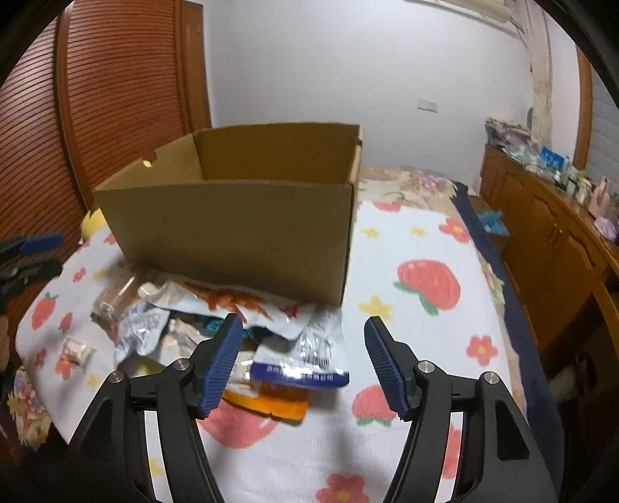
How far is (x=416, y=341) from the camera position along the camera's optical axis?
0.602 ft

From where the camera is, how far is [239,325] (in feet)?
0.373

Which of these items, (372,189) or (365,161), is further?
(365,161)

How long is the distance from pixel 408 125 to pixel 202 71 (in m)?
1.888

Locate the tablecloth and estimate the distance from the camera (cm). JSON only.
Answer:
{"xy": [425, 271], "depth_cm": 24.7}

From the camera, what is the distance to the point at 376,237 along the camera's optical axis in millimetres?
296

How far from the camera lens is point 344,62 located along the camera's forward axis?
1.383 meters

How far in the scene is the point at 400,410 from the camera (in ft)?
0.206

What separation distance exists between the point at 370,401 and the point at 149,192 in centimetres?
24.8

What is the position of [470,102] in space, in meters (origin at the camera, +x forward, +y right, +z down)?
(1.247, 1.340, -1.233)

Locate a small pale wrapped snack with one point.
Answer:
(77, 350)

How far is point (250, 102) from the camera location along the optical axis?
177.8 centimetres

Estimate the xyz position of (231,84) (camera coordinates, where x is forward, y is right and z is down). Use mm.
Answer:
(1686, -649, -1570)

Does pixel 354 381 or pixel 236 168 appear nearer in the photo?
pixel 354 381

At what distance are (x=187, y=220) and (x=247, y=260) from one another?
2.51 inches

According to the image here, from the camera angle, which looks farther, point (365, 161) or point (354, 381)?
point (365, 161)

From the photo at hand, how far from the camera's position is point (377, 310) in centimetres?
21.3

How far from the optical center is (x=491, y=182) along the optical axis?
1.367 meters

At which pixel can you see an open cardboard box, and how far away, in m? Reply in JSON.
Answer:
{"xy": [239, 232], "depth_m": 0.181}

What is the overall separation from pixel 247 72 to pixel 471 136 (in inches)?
78.76

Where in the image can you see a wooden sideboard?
(549, 240)
